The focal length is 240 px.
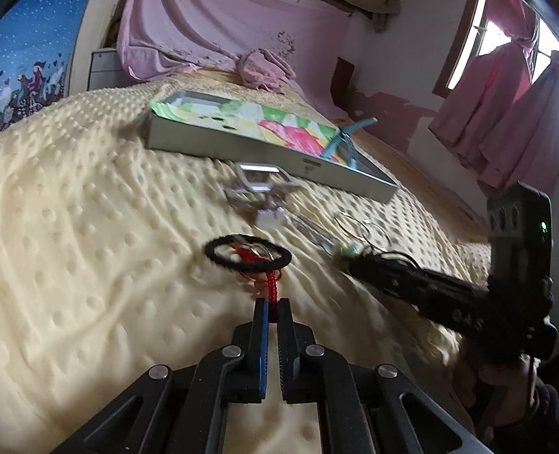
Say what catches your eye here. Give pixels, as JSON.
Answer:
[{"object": "red cord", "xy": [272, 285]}]

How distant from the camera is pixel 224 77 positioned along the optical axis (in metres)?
1.121

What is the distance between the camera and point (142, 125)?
9.05 inches

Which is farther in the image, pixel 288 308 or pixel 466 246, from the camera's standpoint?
pixel 466 246

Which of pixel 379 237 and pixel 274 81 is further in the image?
pixel 274 81

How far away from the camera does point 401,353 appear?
0.453ft

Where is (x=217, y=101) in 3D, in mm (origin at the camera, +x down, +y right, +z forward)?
(-248, -118, 403)

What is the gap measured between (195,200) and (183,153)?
0.081m

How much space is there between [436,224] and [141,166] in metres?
0.493

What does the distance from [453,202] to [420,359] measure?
42.22 inches

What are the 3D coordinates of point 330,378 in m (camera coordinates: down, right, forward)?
(0.044, 0.016, 0.058)

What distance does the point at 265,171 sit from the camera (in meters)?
0.214

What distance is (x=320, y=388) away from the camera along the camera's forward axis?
0.195 feet

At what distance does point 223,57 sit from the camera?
45.04 inches

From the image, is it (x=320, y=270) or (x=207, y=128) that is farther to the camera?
(x=207, y=128)

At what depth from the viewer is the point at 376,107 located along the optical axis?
4.986 ft

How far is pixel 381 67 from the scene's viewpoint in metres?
1.423
